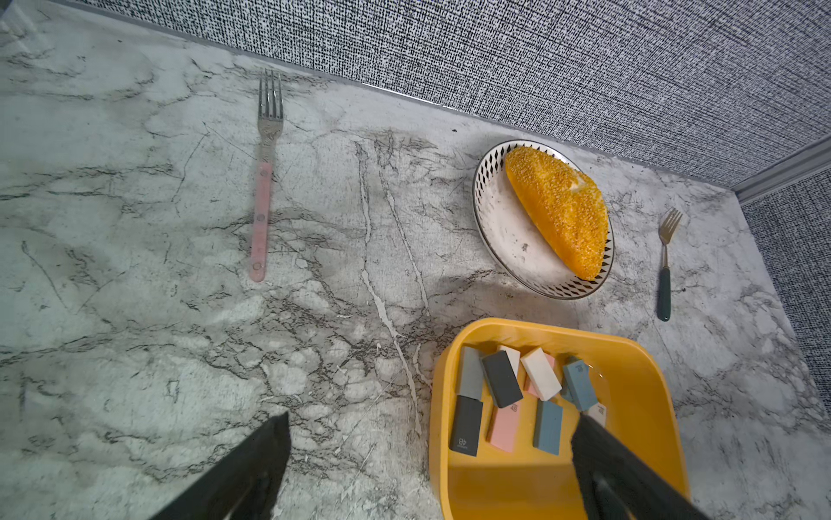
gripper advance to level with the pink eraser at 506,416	12.6cm
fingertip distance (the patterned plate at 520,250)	29.3cm
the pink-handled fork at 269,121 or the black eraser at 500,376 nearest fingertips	the black eraser
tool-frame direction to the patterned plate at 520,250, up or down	down
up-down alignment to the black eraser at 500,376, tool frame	down 12.1cm
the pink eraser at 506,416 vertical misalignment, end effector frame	down 16.0cm
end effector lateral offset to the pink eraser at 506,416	right 7.9cm
